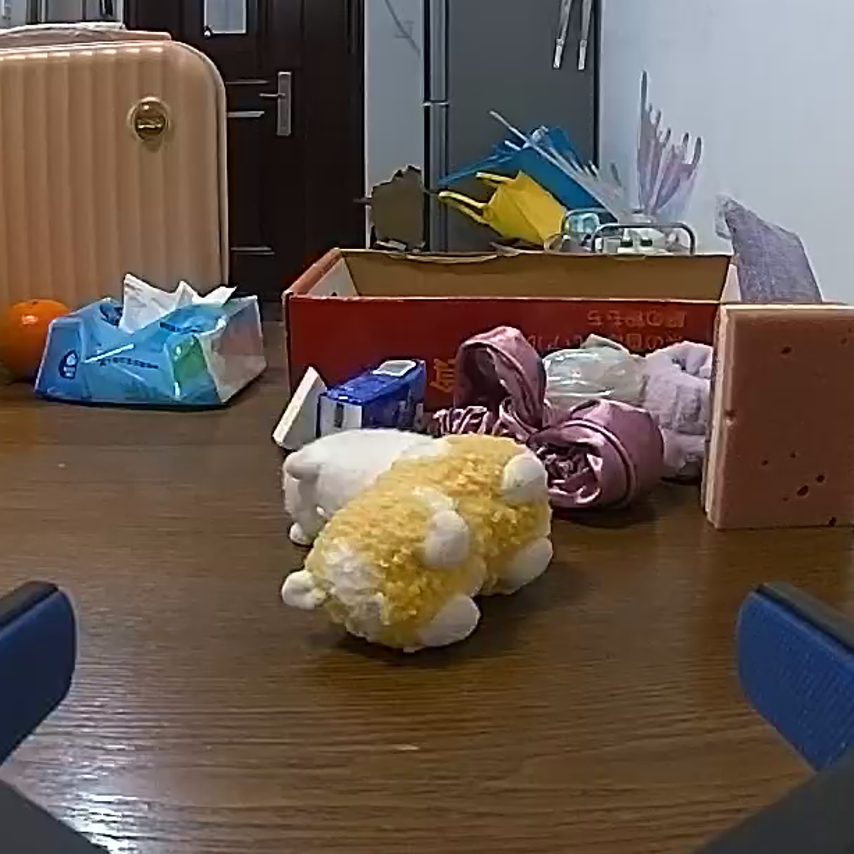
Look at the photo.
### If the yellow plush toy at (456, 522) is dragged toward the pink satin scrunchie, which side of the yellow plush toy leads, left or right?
right

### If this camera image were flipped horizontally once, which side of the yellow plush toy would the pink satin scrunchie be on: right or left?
left

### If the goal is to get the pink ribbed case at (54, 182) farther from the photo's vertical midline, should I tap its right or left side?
right

